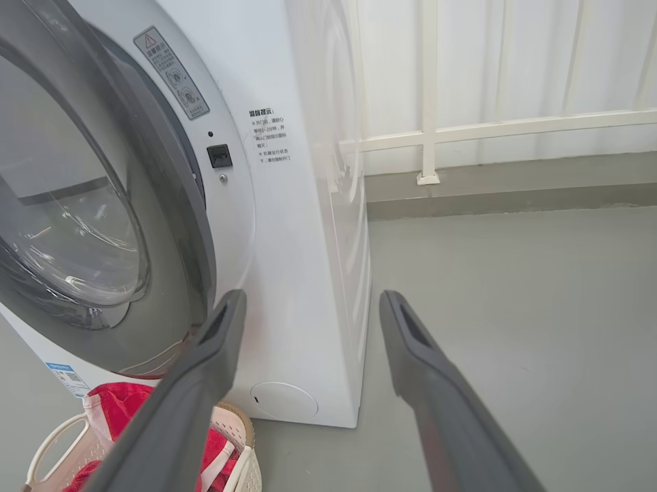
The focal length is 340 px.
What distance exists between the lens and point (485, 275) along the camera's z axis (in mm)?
886

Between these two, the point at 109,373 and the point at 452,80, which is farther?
the point at 452,80

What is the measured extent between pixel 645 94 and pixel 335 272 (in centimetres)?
124.7

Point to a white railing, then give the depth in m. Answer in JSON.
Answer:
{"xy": [479, 126], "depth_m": 1.169}

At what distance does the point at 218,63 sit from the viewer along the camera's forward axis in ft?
0.932

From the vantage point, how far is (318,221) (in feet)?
1.132

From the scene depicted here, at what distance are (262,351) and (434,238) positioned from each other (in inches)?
29.79

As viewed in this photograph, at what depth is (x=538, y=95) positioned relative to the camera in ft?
3.698

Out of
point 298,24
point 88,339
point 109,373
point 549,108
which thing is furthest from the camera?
point 549,108

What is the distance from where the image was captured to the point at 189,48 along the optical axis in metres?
0.293

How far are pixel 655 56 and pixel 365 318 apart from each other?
115.6 cm

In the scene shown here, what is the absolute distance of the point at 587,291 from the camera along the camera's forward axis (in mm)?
781

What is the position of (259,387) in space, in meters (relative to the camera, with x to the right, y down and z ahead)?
(-0.109, 0.224, 0.506)

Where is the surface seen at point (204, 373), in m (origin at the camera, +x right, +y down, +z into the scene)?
(-0.029, 0.030, 0.074)

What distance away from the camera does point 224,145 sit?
0.335 m

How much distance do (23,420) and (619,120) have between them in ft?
5.932

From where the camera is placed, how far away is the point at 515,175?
3.953 feet

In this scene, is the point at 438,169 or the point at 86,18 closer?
the point at 86,18

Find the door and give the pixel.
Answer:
(34, 184)
